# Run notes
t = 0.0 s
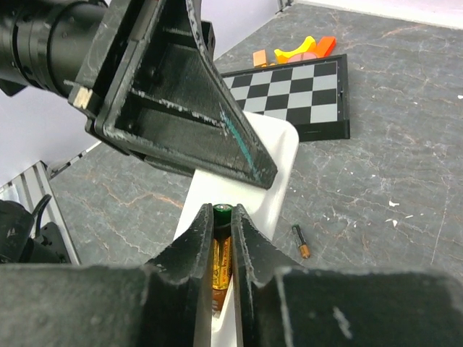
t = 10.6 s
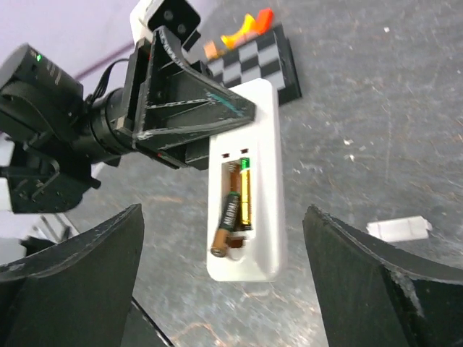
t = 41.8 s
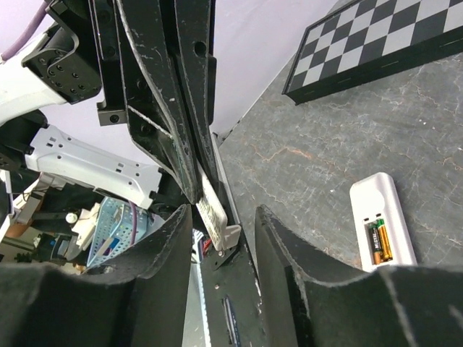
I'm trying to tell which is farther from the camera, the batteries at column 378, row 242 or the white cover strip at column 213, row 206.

the batteries

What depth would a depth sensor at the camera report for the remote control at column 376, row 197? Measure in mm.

approximately 335 millimeters

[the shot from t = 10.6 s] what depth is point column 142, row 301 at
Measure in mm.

approximately 470 millimeters

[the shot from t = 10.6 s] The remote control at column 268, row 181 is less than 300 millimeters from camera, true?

yes

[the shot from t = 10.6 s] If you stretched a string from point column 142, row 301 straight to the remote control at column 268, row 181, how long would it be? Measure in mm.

approximately 377 millimeters

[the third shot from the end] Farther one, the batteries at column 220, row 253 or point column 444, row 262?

point column 444, row 262

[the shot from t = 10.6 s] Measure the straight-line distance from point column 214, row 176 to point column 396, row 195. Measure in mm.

approximately 252 millimeters

